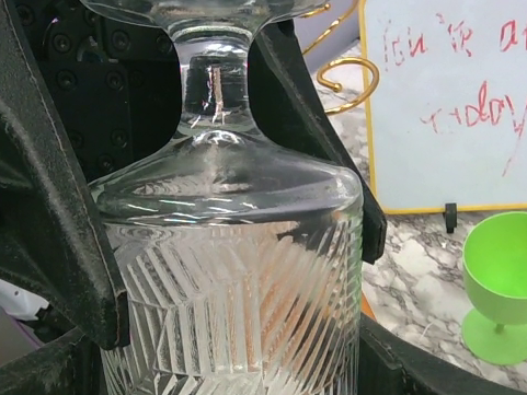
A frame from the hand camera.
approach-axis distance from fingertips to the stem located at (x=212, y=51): 0.9 cm
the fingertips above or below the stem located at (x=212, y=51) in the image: Below
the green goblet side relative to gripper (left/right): Right
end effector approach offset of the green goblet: 16.2 cm
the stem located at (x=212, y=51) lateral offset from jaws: 0.2 cm to the left
